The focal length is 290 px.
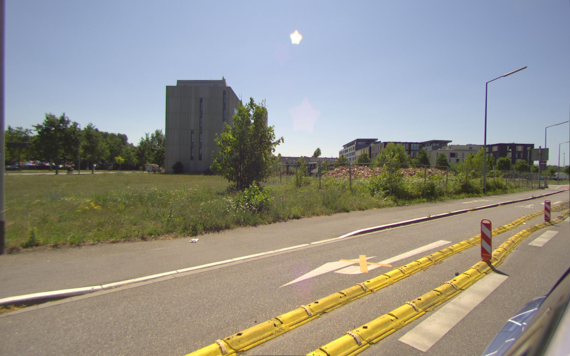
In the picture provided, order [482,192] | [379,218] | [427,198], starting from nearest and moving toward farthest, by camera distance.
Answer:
[379,218] → [427,198] → [482,192]

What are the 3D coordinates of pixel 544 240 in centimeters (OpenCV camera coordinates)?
(618, 148, 692)

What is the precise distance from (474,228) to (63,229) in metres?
10.1

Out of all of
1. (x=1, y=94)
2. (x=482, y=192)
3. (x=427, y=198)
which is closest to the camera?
(x=1, y=94)

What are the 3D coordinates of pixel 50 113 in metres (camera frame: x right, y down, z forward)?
(-40.86, -10.36, 52.14)

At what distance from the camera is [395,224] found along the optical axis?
8.73 metres

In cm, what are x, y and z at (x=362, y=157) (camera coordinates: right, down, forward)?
(2153, -447, 7845)

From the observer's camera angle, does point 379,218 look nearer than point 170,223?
No

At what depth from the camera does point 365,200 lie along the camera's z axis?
12639mm

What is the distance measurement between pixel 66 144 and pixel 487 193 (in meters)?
60.9

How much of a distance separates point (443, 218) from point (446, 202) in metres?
5.98

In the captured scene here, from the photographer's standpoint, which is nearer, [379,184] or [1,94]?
[1,94]

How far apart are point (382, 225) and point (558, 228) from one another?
5280 mm

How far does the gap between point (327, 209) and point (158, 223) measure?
18.5ft

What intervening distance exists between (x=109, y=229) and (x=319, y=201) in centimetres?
762

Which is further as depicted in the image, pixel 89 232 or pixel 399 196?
pixel 399 196

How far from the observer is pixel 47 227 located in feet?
19.8

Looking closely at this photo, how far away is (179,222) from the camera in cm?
747

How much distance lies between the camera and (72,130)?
5159 cm

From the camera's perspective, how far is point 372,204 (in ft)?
40.7

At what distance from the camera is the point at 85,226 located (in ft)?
21.8

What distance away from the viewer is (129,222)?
715cm

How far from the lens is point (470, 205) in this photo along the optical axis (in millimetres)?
14557
